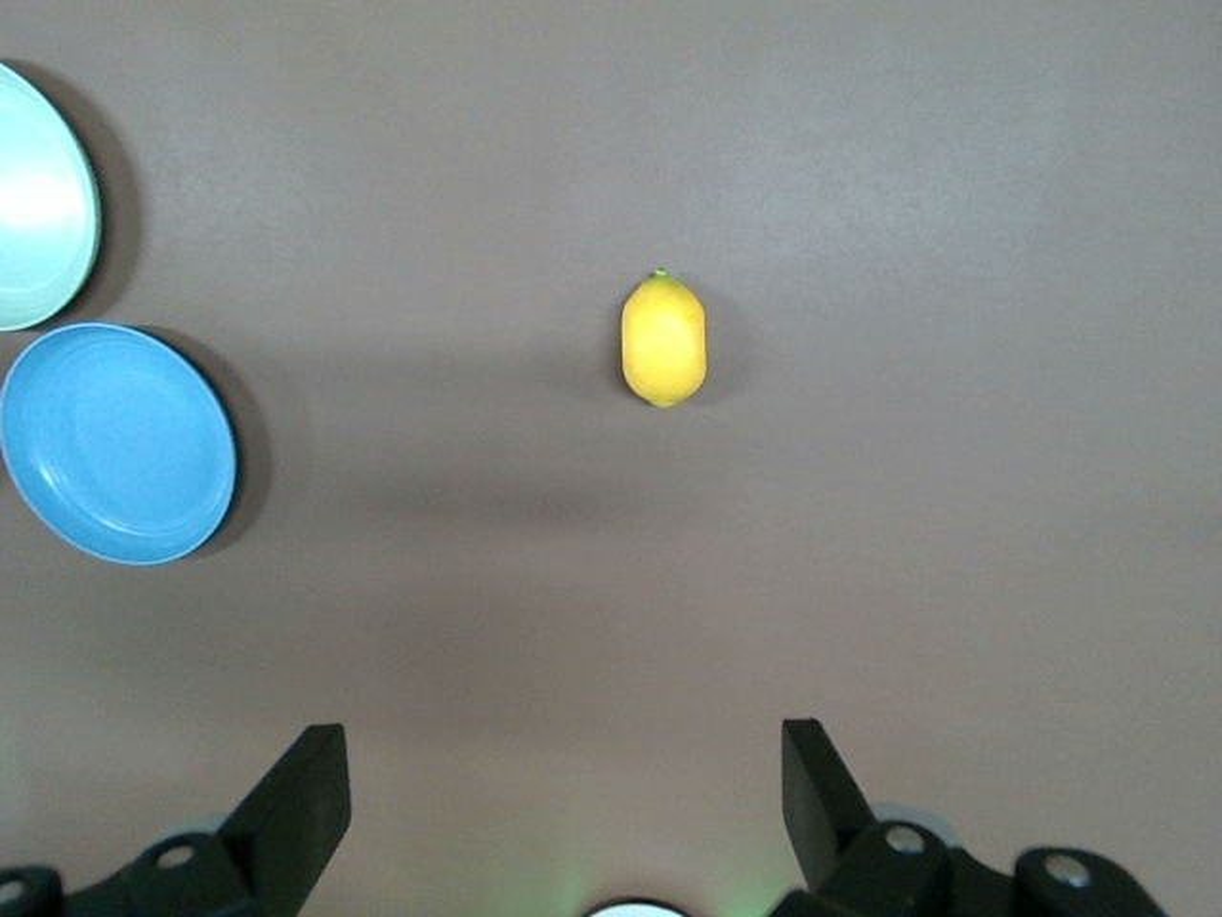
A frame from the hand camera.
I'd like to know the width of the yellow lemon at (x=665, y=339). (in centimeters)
Around 5.7 cm across.

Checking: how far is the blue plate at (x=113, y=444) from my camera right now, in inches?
I'd estimate 23.9 in.

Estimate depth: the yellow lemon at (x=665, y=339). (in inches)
It's roughly 18.6 in from the lens.

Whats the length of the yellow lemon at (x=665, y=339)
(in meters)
Somewhere around 0.092 m.

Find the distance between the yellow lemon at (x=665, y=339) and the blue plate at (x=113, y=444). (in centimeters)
Somewhere around 47.2 cm.

